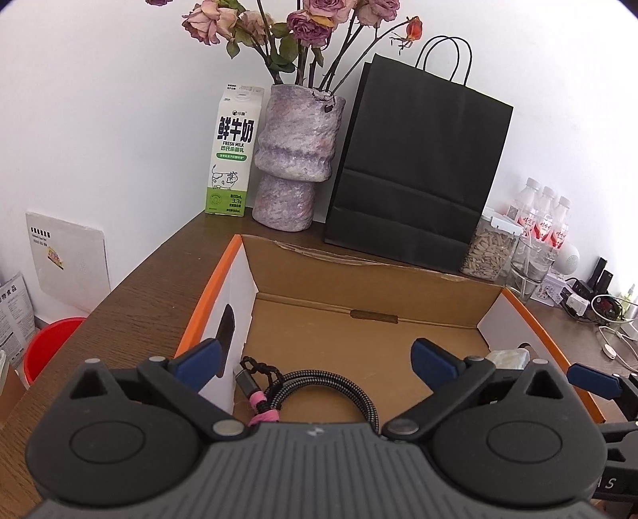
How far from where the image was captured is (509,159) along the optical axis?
50.8cm

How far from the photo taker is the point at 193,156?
0.56m

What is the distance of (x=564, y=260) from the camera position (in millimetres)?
538

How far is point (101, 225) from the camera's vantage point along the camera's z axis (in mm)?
641

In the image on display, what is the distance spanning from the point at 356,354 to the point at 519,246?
1.386 feet

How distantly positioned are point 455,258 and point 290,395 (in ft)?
1.33

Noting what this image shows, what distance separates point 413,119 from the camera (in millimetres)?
411

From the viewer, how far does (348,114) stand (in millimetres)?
484

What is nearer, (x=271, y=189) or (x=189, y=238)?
(x=189, y=238)

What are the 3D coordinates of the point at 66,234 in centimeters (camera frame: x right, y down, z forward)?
(-75.1, -9.7, 65.7)

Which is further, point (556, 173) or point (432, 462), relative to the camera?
point (556, 173)

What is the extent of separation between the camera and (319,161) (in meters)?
0.45

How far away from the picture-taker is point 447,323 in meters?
0.35

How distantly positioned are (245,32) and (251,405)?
45.0 centimetres

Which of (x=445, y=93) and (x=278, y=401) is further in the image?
(x=445, y=93)

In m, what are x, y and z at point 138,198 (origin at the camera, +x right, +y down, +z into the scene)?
(-0.424, -0.163, 0.604)

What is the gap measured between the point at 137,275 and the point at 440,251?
0.47m

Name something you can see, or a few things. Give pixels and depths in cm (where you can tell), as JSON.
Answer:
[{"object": "cardboard box", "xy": [358, 276], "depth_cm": 31.2}, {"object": "braided cable", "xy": [319, 389]}]
